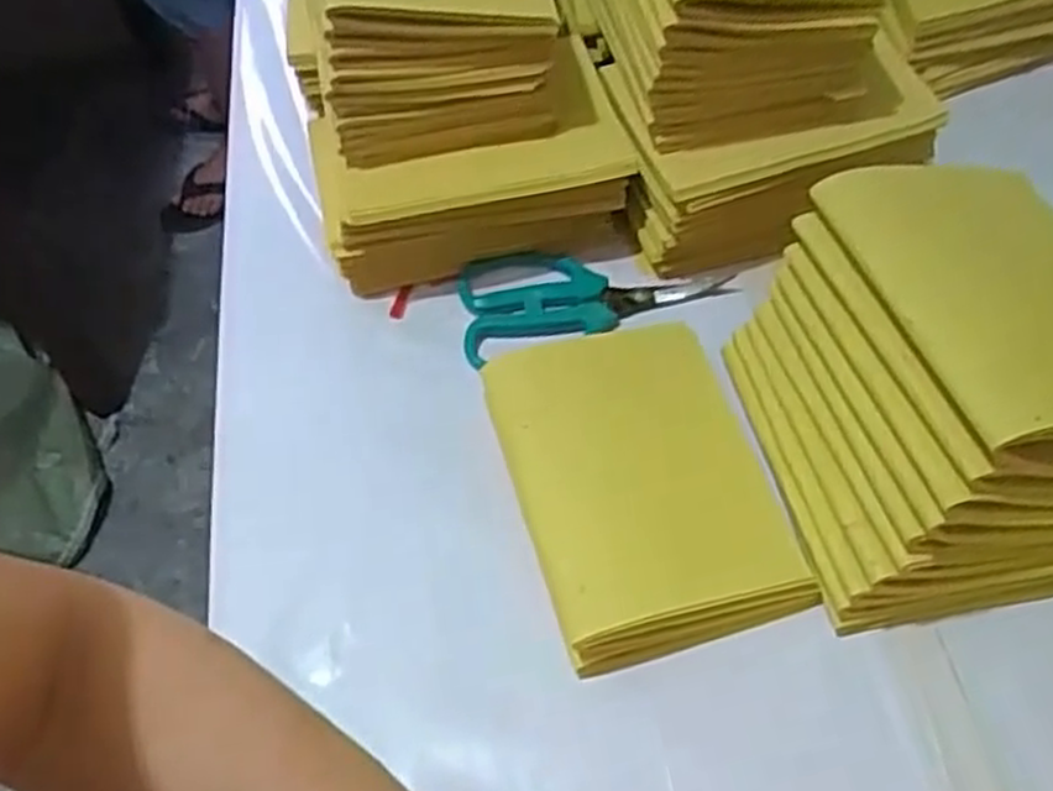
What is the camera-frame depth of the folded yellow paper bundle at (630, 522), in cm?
47.7
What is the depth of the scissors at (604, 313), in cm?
55.9
